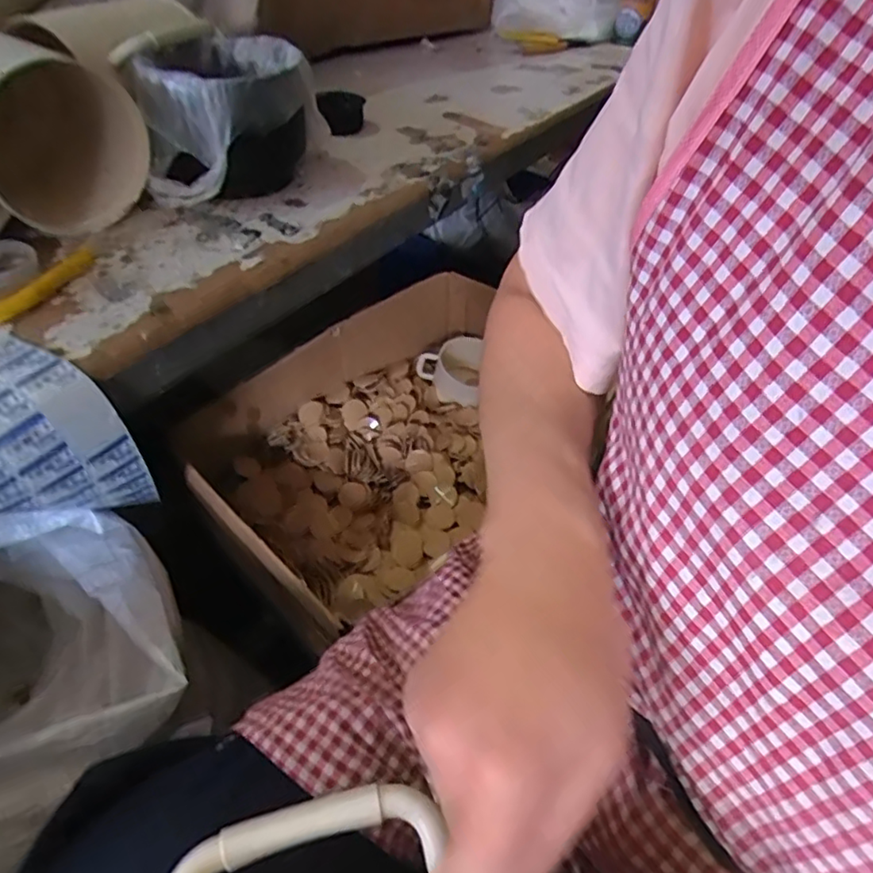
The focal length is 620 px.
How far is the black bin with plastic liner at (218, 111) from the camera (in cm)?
58.8
